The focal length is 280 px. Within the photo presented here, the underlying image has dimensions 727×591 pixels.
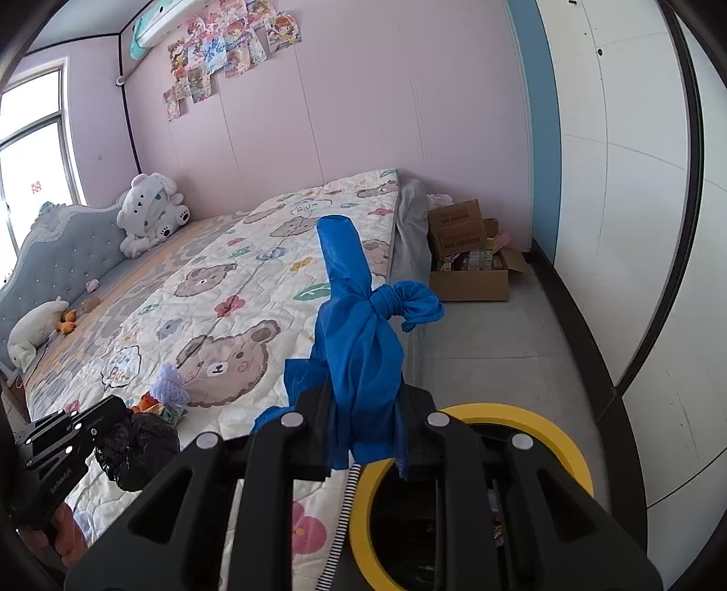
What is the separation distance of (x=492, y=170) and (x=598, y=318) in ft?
3.201

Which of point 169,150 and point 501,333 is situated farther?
point 169,150

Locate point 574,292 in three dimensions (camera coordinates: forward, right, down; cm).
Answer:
(90.1, 84.9, -1.0)

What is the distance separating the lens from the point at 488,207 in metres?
1.433

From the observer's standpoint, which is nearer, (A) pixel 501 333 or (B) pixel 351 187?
(A) pixel 501 333

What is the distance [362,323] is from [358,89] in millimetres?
1571

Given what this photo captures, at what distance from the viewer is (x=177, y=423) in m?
0.320

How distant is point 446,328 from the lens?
4.022 feet

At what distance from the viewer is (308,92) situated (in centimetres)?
126.2

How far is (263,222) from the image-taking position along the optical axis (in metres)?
1.227

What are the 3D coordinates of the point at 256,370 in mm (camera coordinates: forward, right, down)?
(398, -168, 117)

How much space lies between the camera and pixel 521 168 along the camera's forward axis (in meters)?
1.242

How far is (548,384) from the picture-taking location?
0.846 m

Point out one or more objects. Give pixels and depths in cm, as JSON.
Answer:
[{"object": "knotted blue bag", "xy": [359, 346], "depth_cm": 10.1}, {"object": "cardboard boxes", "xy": [468, 255], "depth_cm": 139.9}]

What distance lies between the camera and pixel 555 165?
917 mm

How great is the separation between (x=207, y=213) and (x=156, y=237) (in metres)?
0.470

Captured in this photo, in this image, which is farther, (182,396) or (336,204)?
(336,204)

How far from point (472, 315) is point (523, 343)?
0.965 feet
